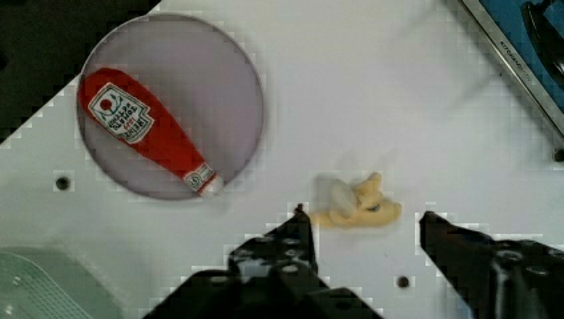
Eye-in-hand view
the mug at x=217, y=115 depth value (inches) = not in the image
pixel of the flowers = not in frame
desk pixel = x=399, y=100
